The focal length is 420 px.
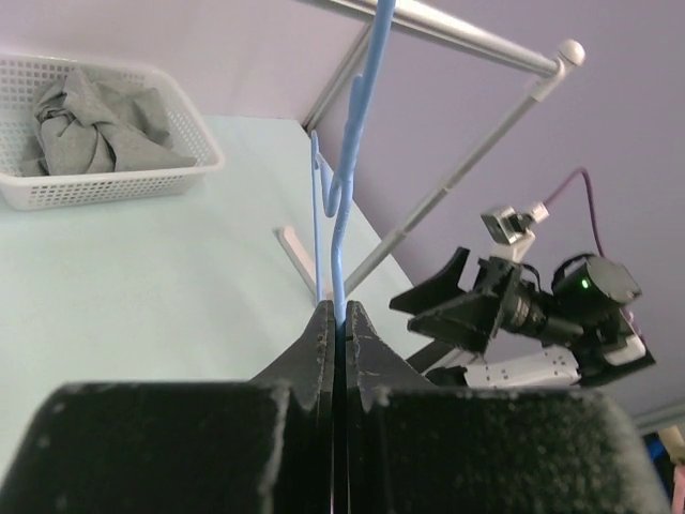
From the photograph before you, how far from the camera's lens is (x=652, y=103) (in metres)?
0.713

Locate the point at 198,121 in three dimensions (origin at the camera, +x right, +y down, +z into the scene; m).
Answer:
(-0.276, -0.259, 0.777)

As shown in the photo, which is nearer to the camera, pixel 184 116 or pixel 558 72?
pixel 558 72

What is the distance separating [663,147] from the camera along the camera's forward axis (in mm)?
715

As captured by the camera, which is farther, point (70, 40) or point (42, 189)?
point (70, 40)

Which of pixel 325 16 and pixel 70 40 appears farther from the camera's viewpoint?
pixel 325 16

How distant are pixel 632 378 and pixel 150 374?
866 millimetres

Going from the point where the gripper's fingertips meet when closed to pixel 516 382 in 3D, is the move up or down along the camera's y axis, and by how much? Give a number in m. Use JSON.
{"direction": "down", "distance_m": 0.177}

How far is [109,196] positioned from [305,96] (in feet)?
2.072

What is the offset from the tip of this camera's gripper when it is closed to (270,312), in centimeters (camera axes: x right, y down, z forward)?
(-13.4, 7.5, 59.9)

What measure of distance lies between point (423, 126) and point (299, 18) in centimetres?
36.6

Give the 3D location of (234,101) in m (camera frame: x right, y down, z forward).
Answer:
(-0.265, -0.379, 0.992)

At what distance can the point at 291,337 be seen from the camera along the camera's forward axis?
741 millimetres

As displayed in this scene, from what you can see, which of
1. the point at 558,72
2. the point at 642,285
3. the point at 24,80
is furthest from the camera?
the point at 642,285

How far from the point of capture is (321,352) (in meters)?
0.096

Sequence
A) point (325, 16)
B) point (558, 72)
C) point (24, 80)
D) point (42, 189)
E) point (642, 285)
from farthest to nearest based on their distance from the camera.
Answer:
point (325, 16) > point (642, 285) > point (24, 80) > point (42, 189) > point (558, 72)

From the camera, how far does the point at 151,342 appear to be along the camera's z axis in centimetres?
59.7

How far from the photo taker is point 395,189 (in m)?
1.087

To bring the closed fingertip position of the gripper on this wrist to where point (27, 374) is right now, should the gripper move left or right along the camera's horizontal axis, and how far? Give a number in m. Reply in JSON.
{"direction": "left", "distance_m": 0.377}

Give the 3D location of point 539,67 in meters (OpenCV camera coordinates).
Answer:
(0.191, -0.189, 0.408)

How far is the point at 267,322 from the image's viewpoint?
0.730 m

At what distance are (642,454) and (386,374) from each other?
0.054 metres

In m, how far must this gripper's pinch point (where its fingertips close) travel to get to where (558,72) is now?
0.436

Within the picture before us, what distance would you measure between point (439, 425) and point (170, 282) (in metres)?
0.701

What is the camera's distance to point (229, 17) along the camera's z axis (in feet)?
2.621

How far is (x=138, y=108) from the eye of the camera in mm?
738

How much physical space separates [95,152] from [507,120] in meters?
0.598
